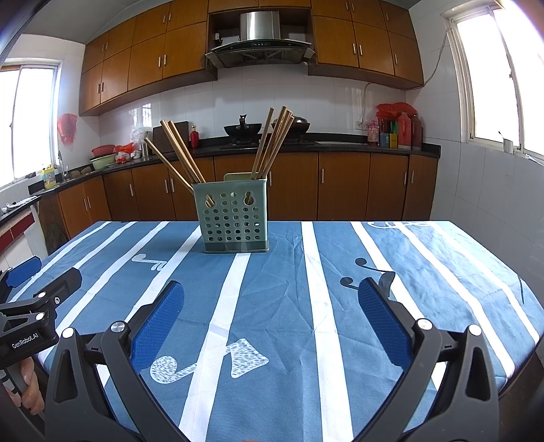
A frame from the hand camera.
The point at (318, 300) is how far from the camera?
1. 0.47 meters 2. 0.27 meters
2
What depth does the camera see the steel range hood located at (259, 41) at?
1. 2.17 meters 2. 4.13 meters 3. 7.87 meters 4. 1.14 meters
4
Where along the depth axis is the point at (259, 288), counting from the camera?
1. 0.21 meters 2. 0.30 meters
2
